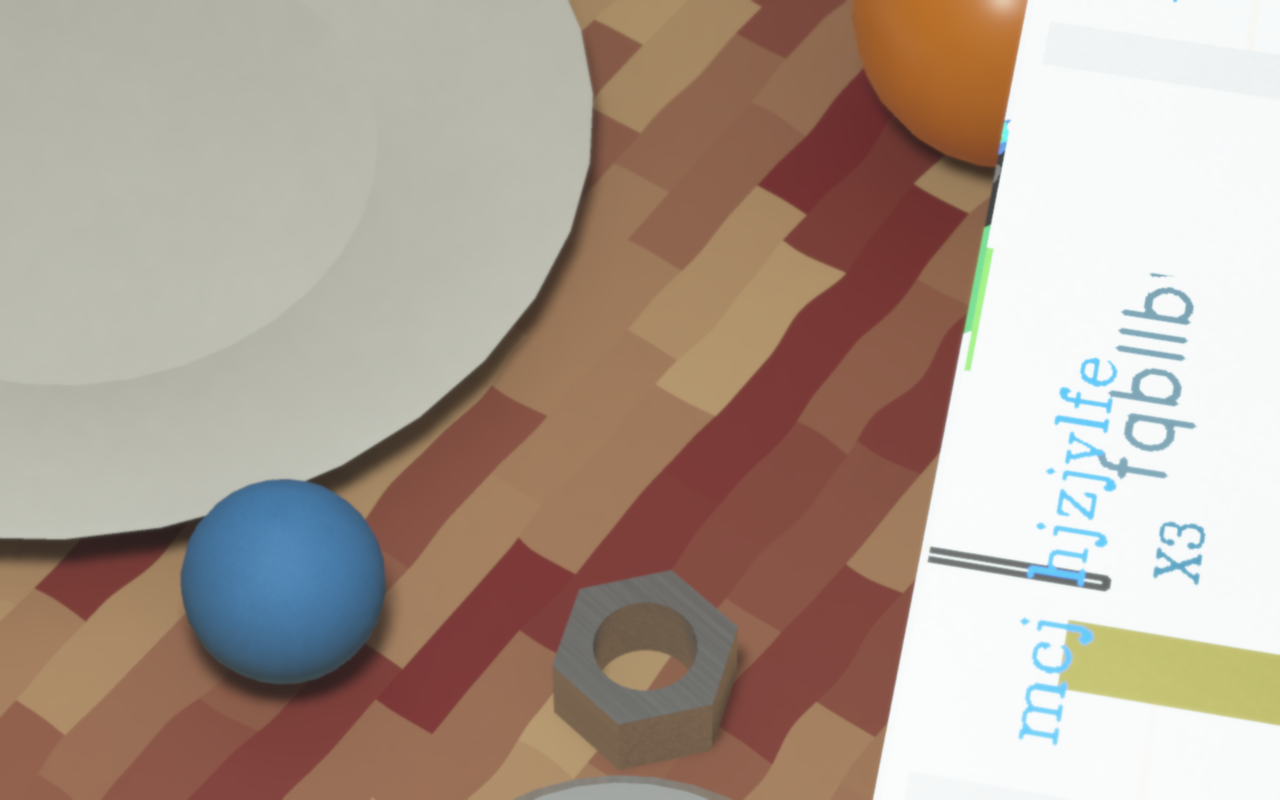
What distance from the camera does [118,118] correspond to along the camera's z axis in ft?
2.73

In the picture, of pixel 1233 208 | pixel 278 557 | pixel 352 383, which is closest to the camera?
pixel 1233 208

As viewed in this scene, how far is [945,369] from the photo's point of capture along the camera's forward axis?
793 millimetres

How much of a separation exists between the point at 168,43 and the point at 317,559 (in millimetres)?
171

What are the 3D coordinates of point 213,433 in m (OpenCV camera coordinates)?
(-0.087, 0.007, 0.769)

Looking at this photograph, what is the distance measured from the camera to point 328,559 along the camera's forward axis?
721 mm

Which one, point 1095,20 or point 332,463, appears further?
point 332,463

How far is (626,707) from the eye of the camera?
2.373ft

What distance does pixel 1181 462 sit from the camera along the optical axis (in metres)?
0.41

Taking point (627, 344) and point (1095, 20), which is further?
point (627, 344)

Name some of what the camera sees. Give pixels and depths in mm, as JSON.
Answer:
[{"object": "ball", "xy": [283, 581], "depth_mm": 718}]

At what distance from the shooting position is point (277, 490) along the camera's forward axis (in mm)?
729

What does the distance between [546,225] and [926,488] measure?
0.322 ft

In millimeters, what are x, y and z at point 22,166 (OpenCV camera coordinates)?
(-134, -51, 822)

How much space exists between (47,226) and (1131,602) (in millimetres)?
452

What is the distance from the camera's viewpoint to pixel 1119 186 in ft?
1.43

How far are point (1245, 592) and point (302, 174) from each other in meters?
0.45

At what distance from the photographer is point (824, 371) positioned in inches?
31.23
